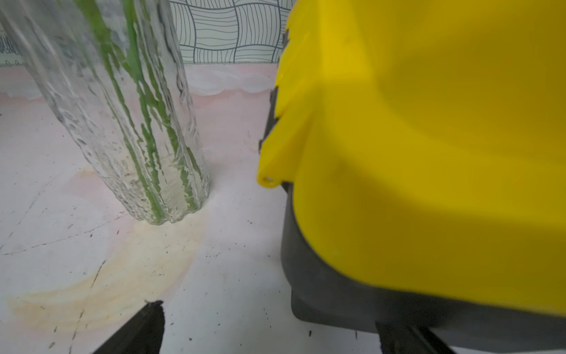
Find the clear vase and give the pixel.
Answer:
(112,104)

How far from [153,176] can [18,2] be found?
0.307ft

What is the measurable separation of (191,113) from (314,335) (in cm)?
16.3

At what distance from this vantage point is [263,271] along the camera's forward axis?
17.7cm

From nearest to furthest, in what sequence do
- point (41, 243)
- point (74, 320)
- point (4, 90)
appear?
point (74, 320) < point (41, 243) < point (4, 90)

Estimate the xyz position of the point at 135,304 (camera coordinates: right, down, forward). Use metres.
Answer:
(-0.103, 0.083, 0.152)

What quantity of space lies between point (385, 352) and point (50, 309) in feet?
0.67

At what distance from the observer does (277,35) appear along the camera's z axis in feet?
1.29

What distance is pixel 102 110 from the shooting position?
0.11m

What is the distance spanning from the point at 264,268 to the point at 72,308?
133 millimetres

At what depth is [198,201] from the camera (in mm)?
195

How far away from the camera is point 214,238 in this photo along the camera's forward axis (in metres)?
0.19

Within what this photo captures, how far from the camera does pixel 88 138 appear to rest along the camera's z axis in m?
0.12

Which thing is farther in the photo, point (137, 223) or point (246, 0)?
point (246, 0)

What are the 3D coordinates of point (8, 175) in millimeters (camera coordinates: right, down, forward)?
(-261, -1, 201)

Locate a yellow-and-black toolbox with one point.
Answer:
[440,140]

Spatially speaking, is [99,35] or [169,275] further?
[169,275]

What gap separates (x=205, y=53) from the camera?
0.39 metres

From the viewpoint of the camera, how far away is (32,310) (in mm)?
142
